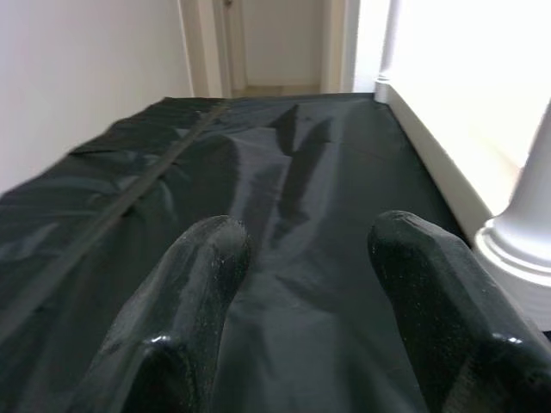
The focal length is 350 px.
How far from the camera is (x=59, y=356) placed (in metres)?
0.168

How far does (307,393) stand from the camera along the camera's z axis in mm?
150

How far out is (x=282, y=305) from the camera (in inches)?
7.65

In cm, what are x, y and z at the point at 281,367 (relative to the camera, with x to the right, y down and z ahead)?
(0.2, 7.5, 16.1)

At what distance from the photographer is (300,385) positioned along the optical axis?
153 mm

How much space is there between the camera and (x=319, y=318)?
18.6 centimetres

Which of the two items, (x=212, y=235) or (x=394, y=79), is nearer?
(x=212, y=235)

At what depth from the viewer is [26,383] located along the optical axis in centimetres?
15.6

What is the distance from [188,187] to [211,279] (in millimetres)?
259

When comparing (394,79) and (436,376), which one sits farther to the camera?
(394,79)

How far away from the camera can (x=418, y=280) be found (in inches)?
2.87

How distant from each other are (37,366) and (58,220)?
143 mm

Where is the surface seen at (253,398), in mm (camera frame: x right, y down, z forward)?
(-10, 82, 149)

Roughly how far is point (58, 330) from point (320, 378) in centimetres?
13.5

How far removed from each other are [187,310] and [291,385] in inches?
4.47

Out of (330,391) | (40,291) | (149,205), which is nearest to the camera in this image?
(330,391)

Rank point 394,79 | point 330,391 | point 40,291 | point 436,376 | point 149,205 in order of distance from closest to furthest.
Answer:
point 436,376 → point 330,391 → point 40,291 → point 149,205 → point 394,79

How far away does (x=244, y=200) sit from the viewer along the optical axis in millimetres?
294

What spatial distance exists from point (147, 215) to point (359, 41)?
0.482 meters

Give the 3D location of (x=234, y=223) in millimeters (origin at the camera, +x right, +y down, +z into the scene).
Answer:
(-11, 5, 94)

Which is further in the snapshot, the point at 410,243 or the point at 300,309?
the point at 300,309

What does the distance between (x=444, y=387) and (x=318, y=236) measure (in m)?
0.188

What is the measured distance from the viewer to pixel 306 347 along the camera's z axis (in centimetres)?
17.0
